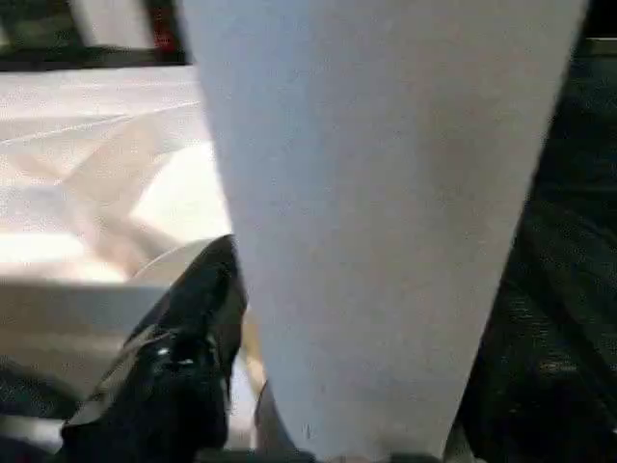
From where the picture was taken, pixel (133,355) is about 6.2 centimeters away.
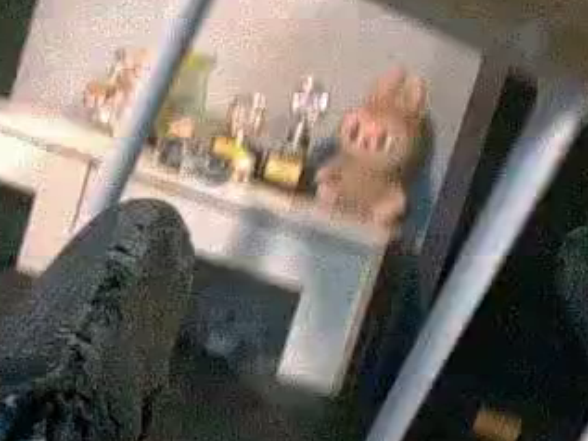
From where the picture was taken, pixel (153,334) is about 9.5 centimeters away.
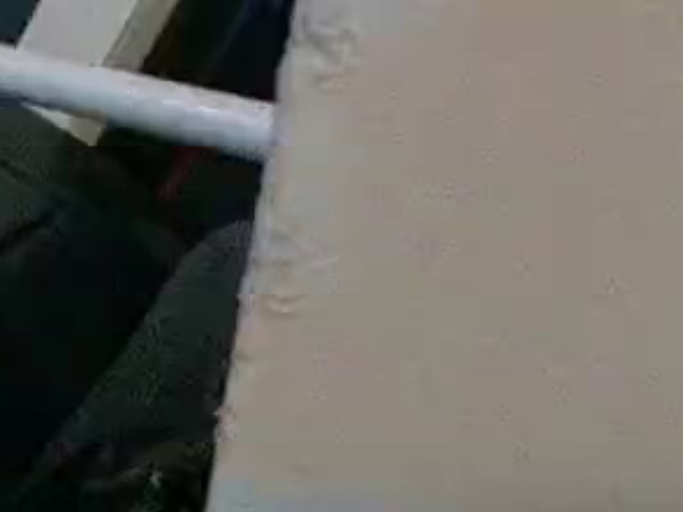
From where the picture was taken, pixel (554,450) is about 6.1 centimeters away.
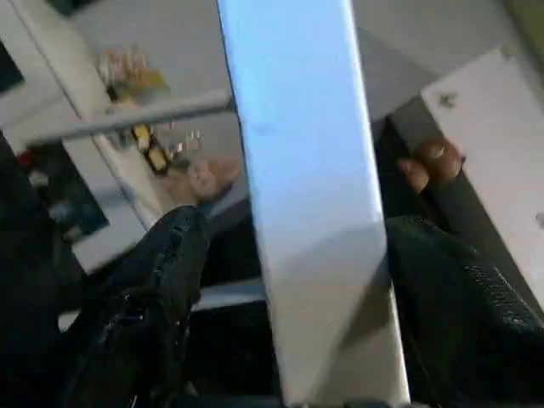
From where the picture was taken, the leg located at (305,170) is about 9.0 centimeters away.
